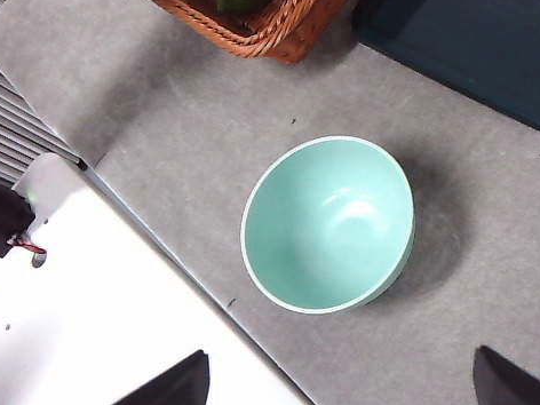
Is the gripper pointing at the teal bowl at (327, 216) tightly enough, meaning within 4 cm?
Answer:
No
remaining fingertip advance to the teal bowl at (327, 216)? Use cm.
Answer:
26.0 cm
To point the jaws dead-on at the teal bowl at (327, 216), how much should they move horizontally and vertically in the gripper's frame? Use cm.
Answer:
Left 1.0 cm / down 5.0 cm
